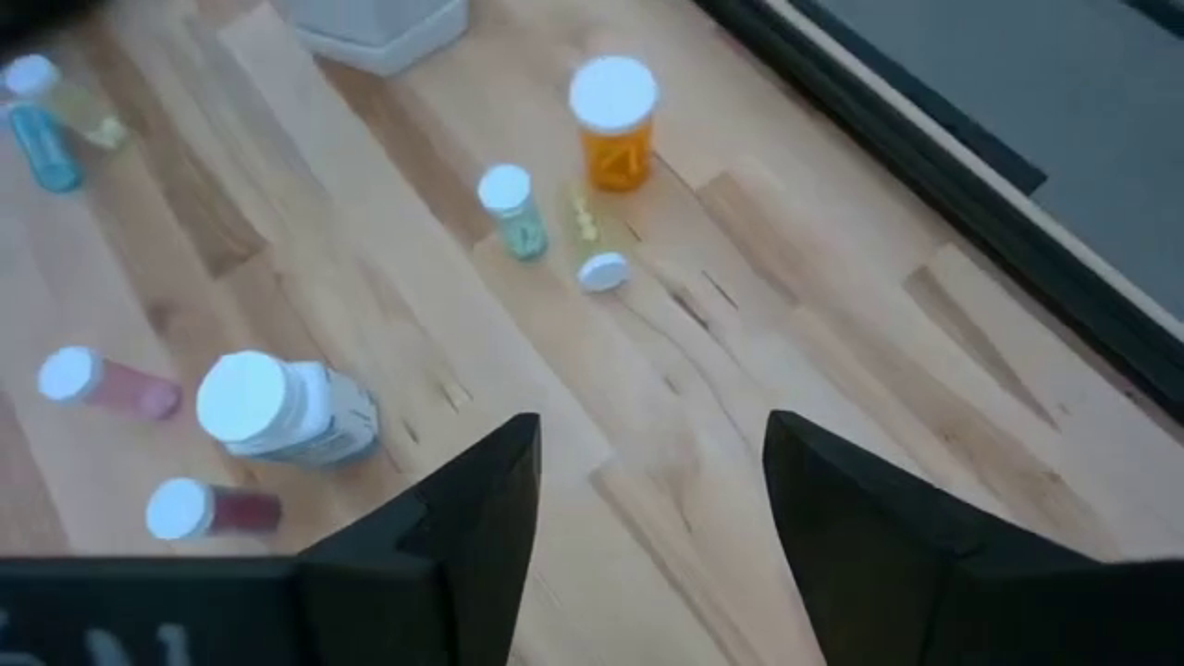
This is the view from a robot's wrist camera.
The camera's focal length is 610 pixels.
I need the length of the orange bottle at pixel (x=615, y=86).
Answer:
Probably 2.8 inches.
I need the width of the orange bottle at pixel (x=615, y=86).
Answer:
I'd say 1.5 inches.
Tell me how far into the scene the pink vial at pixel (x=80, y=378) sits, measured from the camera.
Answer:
Somewhere near 11.1 inches.
